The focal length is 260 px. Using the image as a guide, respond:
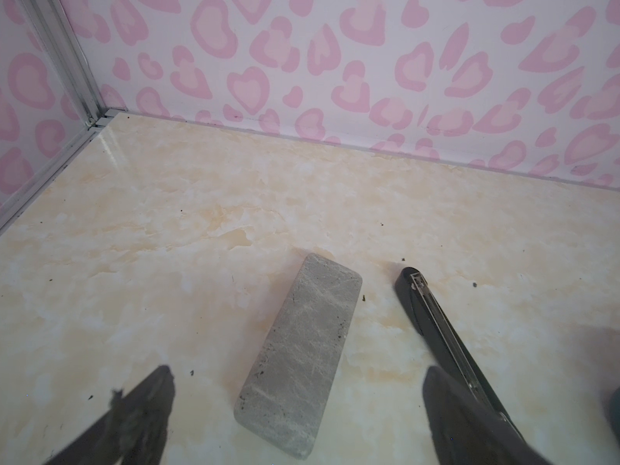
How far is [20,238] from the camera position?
28.1 centimetres

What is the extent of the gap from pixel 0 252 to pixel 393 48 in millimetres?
558

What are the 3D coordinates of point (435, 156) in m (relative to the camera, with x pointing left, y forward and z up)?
(-0.239, 0.514, 0.137)

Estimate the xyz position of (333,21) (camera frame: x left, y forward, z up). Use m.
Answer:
(-0.032, 0.374, 0.283)

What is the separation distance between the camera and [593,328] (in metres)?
0.329

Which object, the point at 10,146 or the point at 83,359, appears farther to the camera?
the point at 10,146

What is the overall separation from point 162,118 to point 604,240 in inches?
29.81

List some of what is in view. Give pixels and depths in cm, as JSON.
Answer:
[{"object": "grey speckled block", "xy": [303, 353], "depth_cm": 22.5}]

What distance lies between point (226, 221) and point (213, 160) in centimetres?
12.2

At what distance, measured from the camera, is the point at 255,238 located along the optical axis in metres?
0.331

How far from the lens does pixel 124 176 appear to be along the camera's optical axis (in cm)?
36.0

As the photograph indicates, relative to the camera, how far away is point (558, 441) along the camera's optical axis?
251 mm

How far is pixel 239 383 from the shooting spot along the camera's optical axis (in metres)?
0.234

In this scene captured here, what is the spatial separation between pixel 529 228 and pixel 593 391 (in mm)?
211

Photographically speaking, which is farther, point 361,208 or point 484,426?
point 361,208

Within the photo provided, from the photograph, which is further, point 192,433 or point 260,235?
point 260,235

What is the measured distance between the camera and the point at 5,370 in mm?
210

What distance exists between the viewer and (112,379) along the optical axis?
8.65 inches
